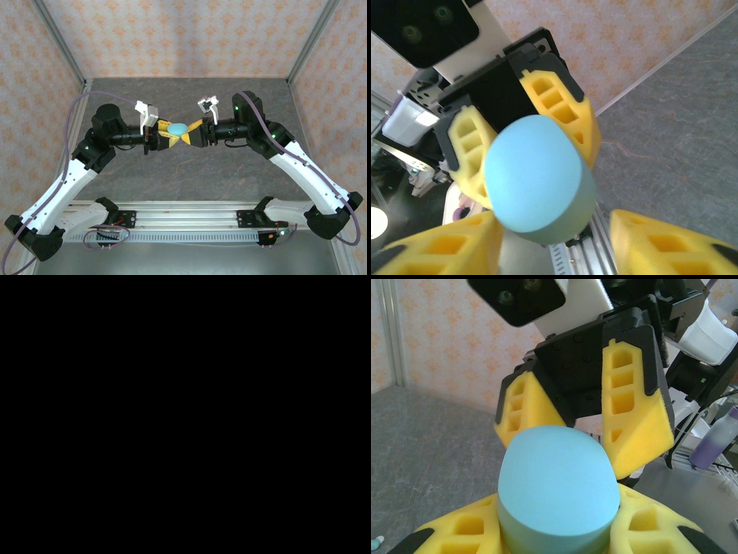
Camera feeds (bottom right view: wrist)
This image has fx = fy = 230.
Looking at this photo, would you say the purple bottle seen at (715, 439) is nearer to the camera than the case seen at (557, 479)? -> No
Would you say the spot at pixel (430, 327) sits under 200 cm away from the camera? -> Yes
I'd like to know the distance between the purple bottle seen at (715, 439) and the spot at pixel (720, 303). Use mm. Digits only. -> 424
